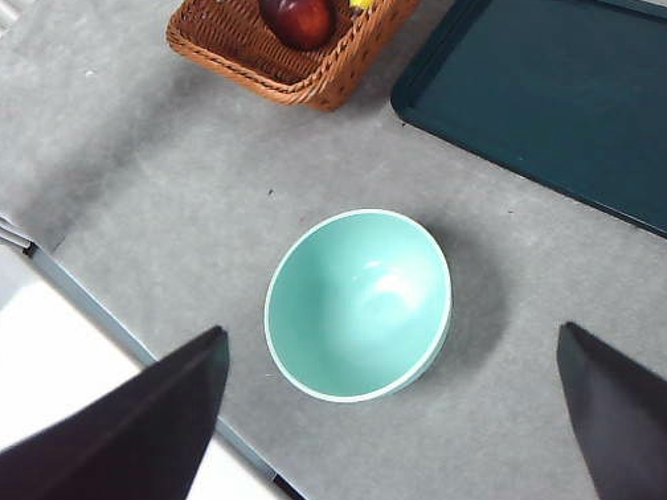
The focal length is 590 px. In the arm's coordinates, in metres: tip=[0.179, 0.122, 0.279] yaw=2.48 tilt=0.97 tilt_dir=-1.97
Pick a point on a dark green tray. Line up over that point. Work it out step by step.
Dark green tray: at (654, 113)
Going straight down, the gripper lands at: (554, 485)
Offset right in the picture ≈ 0.096 m
Offset up in the picture ≈ 0.223 m
Picture right, in the arm's axes = (cos(yaw), sin(yaw)) = (cos(2.48), sin(2.48)) = (-0.789, 0.614)
Picture up, in the arm's axes = (-sin(yaw), cos(yaw)) = (-0.614, -0.789)
Move = offset right · picture right + offset up · picture up = 0.096 · (-0.789, 0.614) + 0.223 · (-0.614, -0.789) = (-0.213, -0.117) m
Goal = tip + move = (0.179, 0.122) + (-0.213, -0.117) = (-0.034, 0.005) m
Distance to move = √((-0.213)² + (-0.117)²) = 0.243 m
Lined up before the move (within 0.02 m)? 0.243 ≥ 0.02, so no
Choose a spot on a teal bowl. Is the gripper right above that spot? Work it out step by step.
Teal bowl: at (357, 304)
Going straight down, the gripper lands at: (554, 485)
Offset right in the picture ≈ -0.116 m
Offset up in the picture ≈ 0.115 m
Picture right, in the arm's axes = (cos(yaw), sin(yaw)) = (cos(2.48), sin(2.48)) = (-0.789, 0.614)
Picture up, in the arm's axes = (-sin(yaw), cos(yaw)) = (-0.614, -0.789)
Move = offset right · picture right + offset up · picture up = -0.116 · (-0.789, 0.614) + 0.115 · (-0.614, -0.789) = (0.021, -0.162) m
Goal = tip + move = (0.179, 0.122) + (0.021, -0.162) = (0.200, -0.040) m
Distance to move = √(0.021² + (-0.162)²) = 0.163 m
Lined up (within 0.02 m)? 0.163 ≥ 0.02, so no
